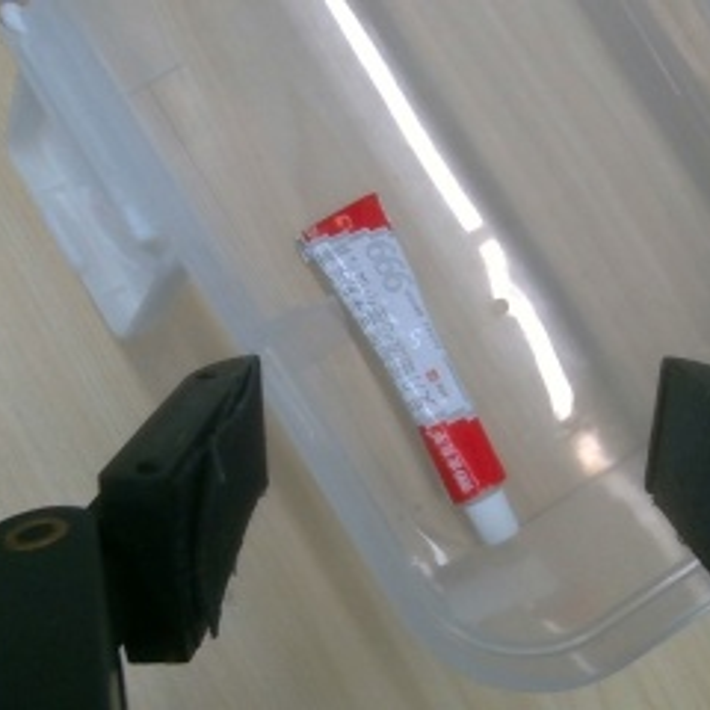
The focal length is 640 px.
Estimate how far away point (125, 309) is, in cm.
17.8
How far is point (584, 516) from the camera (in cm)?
23.4
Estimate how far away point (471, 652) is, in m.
0.14
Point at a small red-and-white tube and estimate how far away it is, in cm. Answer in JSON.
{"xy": [409, 362], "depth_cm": 21.6}
